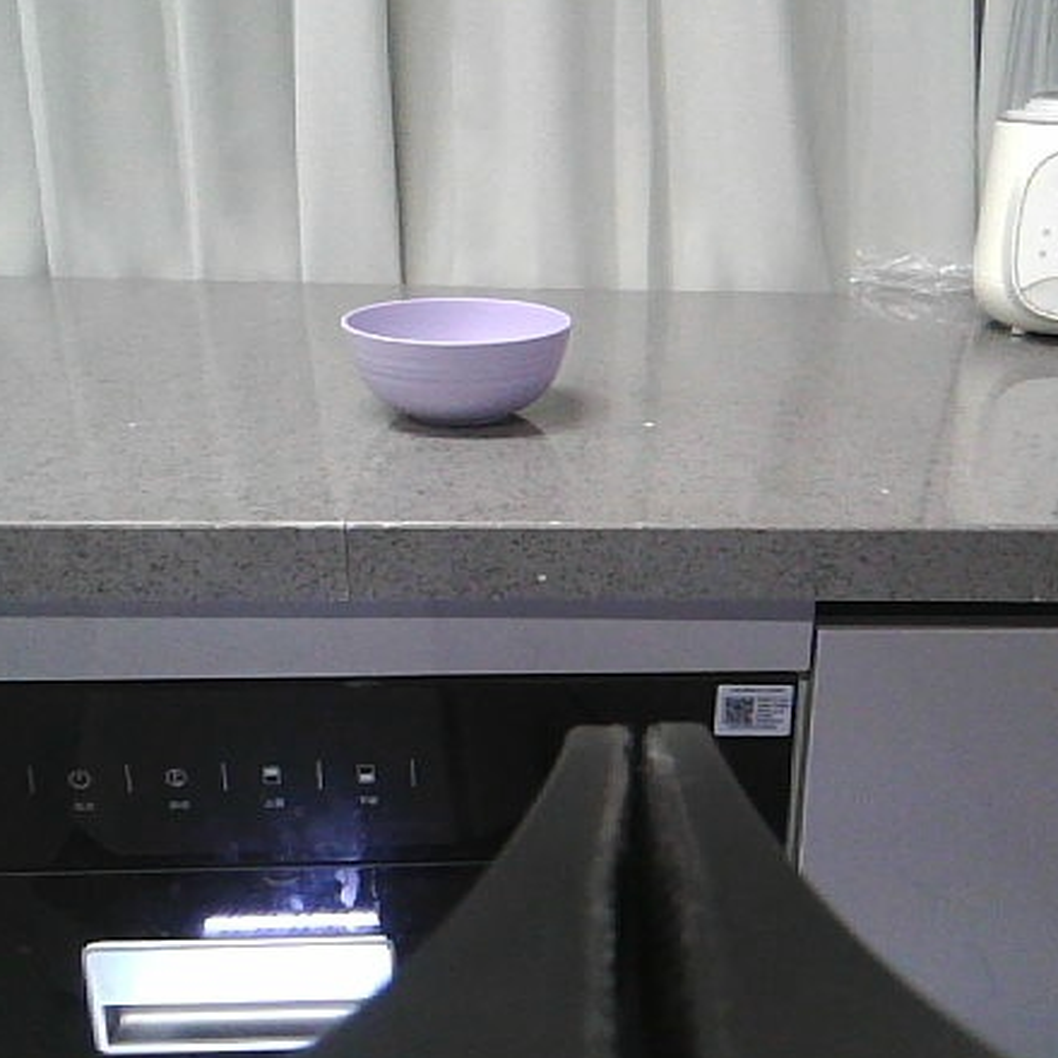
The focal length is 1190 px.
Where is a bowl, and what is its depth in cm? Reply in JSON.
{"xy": [446, 359], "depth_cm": 64.4}
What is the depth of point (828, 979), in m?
0.074
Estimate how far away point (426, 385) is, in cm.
65.4
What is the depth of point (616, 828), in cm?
9.5
